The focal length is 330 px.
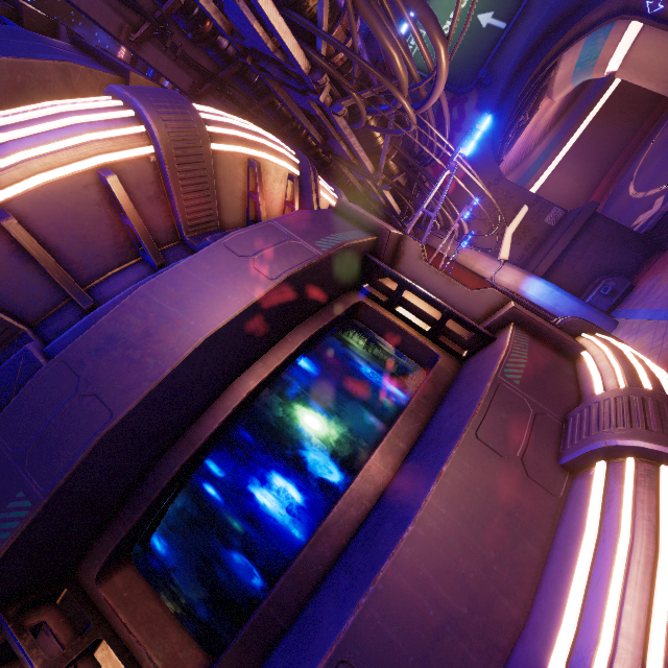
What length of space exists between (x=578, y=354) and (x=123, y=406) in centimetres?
380

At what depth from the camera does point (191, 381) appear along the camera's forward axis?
7.63 feet

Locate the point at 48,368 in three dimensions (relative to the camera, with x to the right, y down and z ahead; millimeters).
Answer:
(-1843, 226, 2156)

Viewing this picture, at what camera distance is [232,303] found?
2.42 meters

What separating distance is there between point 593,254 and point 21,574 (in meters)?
23.4

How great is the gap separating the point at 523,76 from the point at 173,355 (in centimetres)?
2846

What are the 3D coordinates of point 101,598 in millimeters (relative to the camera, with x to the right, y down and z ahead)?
(-1631, 1858, 2346)

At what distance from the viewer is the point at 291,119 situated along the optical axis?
37.9ft

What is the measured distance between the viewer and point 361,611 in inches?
65.0

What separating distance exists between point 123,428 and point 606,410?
9.82ft

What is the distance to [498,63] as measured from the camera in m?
19.5

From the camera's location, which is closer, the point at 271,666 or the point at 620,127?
the point at 271,666

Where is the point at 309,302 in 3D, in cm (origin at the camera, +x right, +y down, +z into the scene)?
(-22, -29, 305)

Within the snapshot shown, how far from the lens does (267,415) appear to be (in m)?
2.75

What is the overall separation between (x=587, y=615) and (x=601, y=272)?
71.7ft

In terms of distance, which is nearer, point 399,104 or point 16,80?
point 16,80

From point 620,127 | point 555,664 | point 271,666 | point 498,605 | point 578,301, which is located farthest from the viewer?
point 620,127

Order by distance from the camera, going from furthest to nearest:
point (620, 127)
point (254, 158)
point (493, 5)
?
point (620, 127), point (493, 5), point (254, 158)

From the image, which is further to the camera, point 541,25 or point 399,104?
point 541,25

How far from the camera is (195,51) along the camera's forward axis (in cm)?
877

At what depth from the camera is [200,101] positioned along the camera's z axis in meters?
9.59

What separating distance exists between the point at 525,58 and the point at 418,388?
1084 inches

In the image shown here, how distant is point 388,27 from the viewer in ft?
19.5
